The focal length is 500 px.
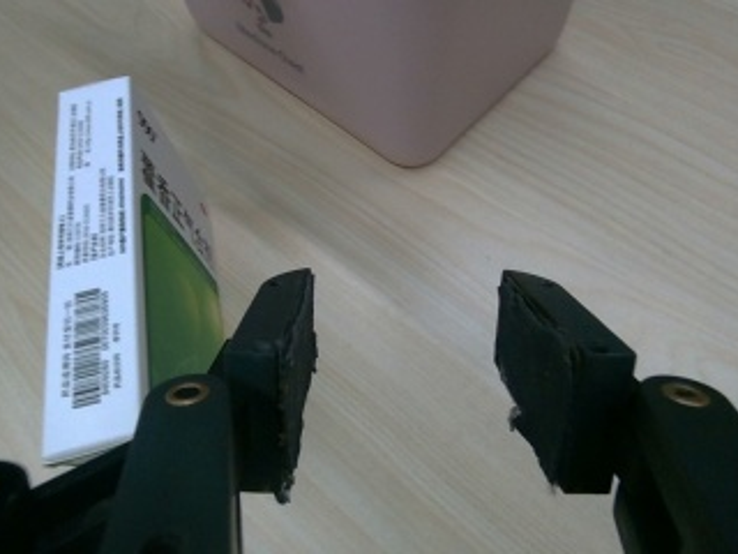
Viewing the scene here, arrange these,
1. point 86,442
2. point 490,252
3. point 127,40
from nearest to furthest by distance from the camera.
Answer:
point 86,442
point 490,252
point 127,40

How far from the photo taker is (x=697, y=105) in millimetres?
288

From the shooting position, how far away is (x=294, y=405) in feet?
0.261

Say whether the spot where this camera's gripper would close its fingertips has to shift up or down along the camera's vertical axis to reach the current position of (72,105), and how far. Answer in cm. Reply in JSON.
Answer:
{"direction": "up", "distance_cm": 7.2}

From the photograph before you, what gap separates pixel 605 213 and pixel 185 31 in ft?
0.965

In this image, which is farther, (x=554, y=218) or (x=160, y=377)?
(x=554, y=218)

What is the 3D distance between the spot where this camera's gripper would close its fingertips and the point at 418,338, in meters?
0.128

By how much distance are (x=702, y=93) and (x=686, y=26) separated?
5.6cm

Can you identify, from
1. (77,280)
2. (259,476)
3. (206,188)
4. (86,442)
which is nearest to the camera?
(259,476)

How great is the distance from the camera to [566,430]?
0.072 metres

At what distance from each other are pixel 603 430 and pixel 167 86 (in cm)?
33.0

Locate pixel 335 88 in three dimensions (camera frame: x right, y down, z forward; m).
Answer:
(-0.017, -0.098, 0.260)

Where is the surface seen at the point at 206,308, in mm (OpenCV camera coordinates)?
(-73, 14, 223)

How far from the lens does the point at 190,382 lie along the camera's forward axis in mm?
72

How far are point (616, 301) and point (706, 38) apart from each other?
196 millimetres

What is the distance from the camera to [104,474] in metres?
0.062

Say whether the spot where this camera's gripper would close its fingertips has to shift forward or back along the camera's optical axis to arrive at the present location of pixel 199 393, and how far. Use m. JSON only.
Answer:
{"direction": "back", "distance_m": 0.043}

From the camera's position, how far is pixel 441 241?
0.850 feet

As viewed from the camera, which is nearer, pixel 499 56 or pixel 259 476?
pixel 259 476

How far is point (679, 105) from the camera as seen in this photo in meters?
0.289

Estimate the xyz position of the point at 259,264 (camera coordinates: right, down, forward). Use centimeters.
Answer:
(-5.7, -0.7, 26.0)

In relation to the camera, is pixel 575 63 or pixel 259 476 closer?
pixel 259 476

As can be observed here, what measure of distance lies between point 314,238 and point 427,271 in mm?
62

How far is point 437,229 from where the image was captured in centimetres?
26.2

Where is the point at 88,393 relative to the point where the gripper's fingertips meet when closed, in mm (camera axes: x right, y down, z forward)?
(-86, 26, 27)

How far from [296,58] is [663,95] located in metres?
0.212

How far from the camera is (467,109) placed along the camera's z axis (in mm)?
267
